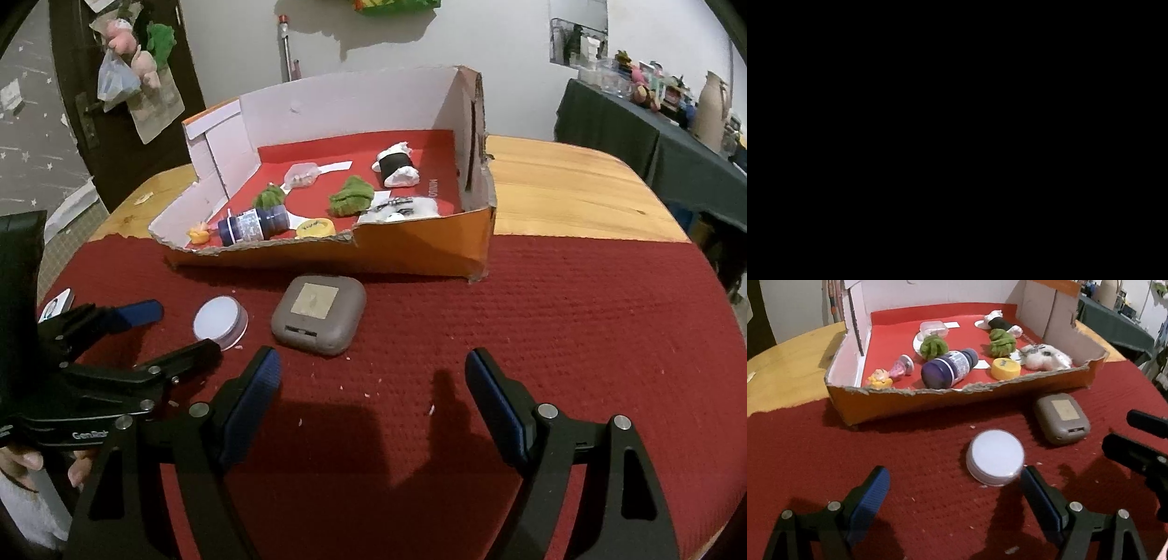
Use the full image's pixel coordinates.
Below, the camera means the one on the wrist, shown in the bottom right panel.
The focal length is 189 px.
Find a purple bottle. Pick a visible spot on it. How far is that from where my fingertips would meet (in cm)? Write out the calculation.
Where the fingertips would meet: at (954, 465), depth: about 13.1 cm
Purple bottle: at (951, 368), depth: about 15.0 cm
Ahead = object depth - fingertip depth = 15.0 - 13.1 = 1.9 cm
Right of the fingertips: about -0.3 cm
Down from the fingertips: about -7.4 cm
Total distance = sqrt(ahead^2 + right^2 + down^2) = sqrt(1.9^2 + (-0.3)^2 + (-7.4)^2) = 7.6 cm
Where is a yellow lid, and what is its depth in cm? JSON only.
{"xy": [1005, 368], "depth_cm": 18.1}
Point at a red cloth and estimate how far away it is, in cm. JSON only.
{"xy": [861, 449], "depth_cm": 13.4}
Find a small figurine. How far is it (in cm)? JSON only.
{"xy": [882, 379], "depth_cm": 15.3}
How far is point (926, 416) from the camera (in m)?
0.158
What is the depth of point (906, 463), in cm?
13.0
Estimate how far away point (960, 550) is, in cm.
9.4
